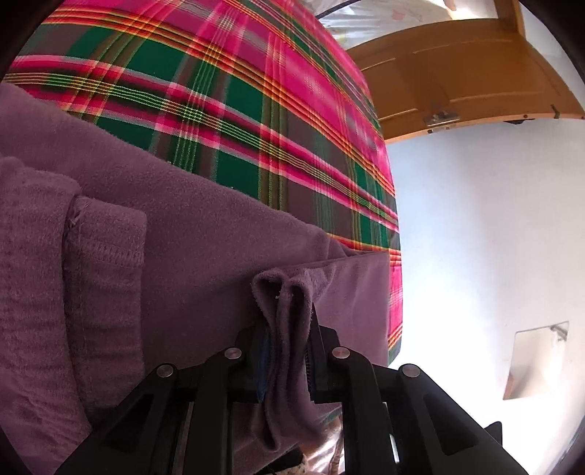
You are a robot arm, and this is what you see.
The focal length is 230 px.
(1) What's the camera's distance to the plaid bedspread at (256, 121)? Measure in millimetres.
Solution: 150 mm
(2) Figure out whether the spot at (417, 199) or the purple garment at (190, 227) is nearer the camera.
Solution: the purple garment at (190, 227)
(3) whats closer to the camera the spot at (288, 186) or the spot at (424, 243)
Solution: the spot at (288, 186)
